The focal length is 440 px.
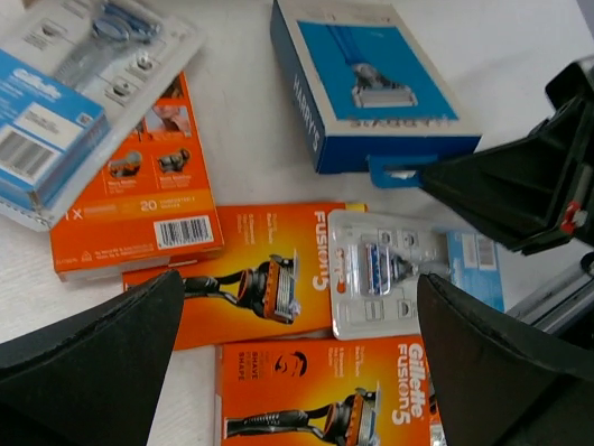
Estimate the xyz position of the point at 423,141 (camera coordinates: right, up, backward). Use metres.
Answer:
(0.081, 0.052, -0.279)

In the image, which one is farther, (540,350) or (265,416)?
(265,416)

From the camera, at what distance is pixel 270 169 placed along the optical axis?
0.376 metres

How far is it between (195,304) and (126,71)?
0.165 meters

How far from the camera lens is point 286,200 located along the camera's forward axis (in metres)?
0.376

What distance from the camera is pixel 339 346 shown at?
0.342m

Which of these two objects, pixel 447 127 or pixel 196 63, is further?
pixel 196 63

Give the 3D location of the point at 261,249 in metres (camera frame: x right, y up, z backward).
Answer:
(-0.026, -0.020, -0.335)

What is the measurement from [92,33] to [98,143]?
83 mm

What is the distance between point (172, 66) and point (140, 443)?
0.269 m

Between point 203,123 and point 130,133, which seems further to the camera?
point 203,123

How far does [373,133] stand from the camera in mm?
269

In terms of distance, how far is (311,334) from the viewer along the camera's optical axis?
0.347 m

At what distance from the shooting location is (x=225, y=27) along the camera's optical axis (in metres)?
0.387

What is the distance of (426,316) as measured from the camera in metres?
0.137

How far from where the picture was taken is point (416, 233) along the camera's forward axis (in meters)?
0.401

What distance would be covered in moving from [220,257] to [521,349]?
10.24 inches

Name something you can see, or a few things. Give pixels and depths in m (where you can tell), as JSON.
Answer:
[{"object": "blue-labelled blister pack", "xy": [56, 100], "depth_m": 0.267}, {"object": "clear blister card", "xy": [391, 270]}, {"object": "orange boxes", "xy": [262, 279], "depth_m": 0.331}]
